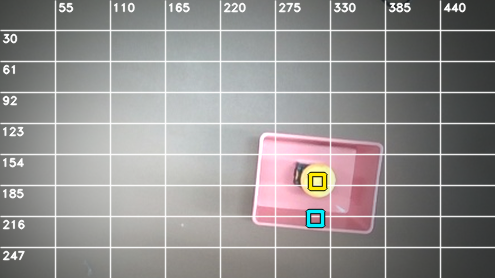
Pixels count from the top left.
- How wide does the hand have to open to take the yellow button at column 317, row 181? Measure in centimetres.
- 4 cm
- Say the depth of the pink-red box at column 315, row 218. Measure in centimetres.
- 55 cm
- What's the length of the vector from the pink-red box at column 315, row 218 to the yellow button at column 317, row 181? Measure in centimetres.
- 7 cm
